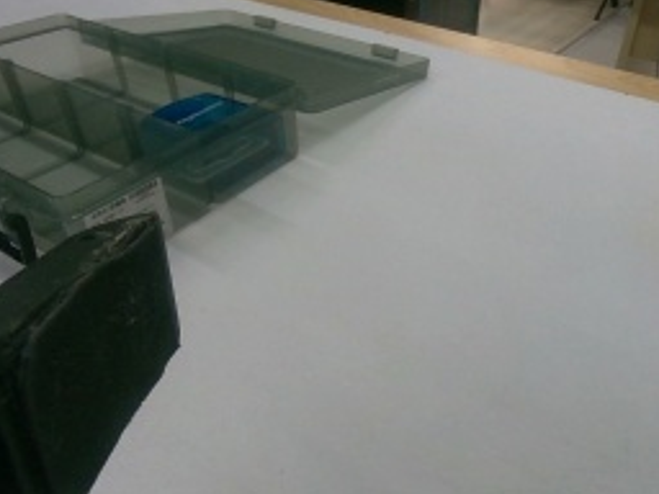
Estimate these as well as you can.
<question>Quick check: how far is the spot at <456, 214> from the box at <60, 137>?
[A] 4.1 inches
[B] 2.8 inches
[C] 6.0 inches
[D] 8.7 inches</question>
<answer>D</answer>
<question>Quick check: how far is the spot at <369, 189> from the spot at <63, 32>?
[A] 5.6 inches
[B] 9.4 inches
[C] 15.7 inches</question>
<answer>B</answer>
<question>Quick check: how far is the spot at <114, 245> from the spot at <338, 369>?
[A] 5.1 inches
[B] 2.8 inches</question>
<answer>A</answer>
